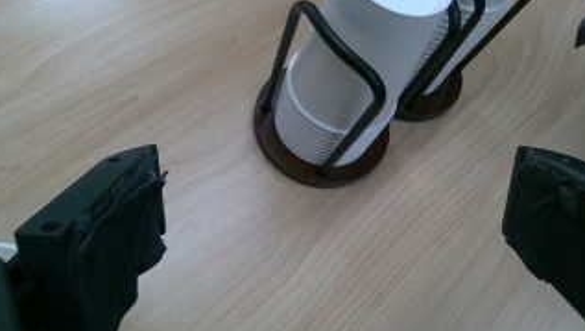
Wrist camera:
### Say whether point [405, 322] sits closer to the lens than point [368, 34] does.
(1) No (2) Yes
1

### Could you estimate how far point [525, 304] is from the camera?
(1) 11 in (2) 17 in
1

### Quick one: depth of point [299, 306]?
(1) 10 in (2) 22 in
1

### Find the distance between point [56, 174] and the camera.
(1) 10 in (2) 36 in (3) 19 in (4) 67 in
1

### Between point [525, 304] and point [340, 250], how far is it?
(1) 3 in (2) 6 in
2

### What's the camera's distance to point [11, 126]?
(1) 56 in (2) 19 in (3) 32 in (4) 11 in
4

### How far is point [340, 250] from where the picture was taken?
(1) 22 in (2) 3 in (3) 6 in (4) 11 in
4

